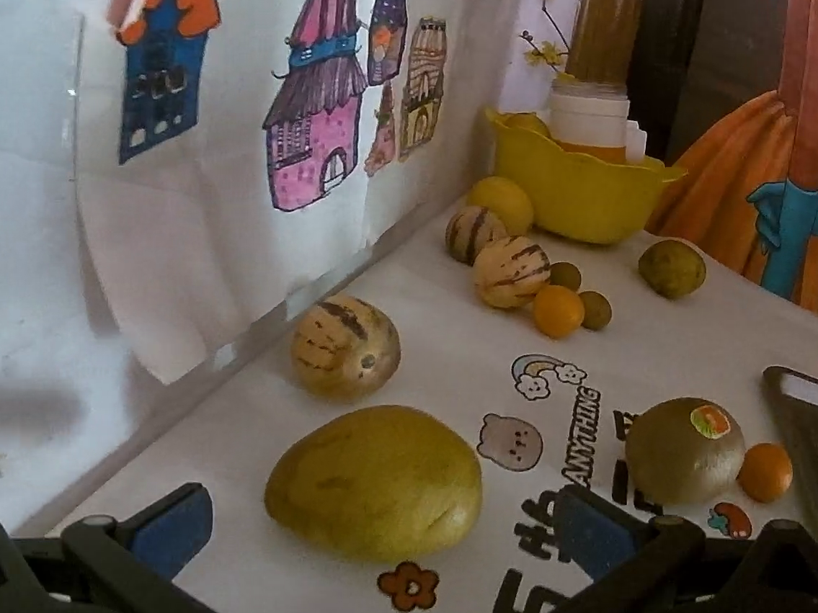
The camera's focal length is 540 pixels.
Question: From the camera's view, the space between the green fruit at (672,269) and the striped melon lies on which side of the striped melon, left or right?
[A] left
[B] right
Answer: B

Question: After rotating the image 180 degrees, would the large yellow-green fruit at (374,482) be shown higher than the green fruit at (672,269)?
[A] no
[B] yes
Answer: B

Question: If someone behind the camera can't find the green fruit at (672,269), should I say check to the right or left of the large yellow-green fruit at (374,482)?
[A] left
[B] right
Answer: B

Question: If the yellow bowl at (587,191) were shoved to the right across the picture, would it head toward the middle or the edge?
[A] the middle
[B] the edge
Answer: B

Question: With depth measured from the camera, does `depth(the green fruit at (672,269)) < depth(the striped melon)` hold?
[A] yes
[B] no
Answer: B

